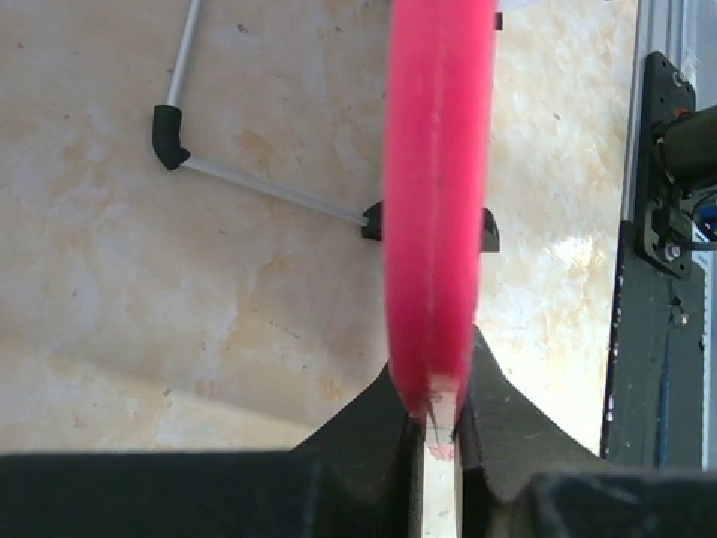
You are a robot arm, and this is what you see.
(1) How far into the scene is the spot at [508, 142], counting from the camera? A rough figure will do.
Solution: 41 centimeters
(2) Estimate how far from the lens the spot at [292, 304] is. A rough figure will do.
Solution: 30 centimeters
(3) Estimate how far from the lens the spot at [159, 8] is. A rough figure will do.
Solution: 28 centimeters
(4) Now find how far the spot at [317, 209] is from the spot at [159, 8]. A rough figure will do.
Solution: 11 centimeters
(5) How far is the spot at [239, 229] from me, looking through this camera? A rough figure will do.
Solution: 29 centimeters
(6) For this image, determine the depth of the spot at [306, 238]. A rough figure will do.
Solution: 31 centimeters
(7) What's the distance from my viewpoint to the spot at [223, 374]? A rough figure will do.
Solution: 27 centimeters
(8) how far away is the spot at [317, 209] from the camera in this shot
A rough figure will do.
Solution: 31 centimeters
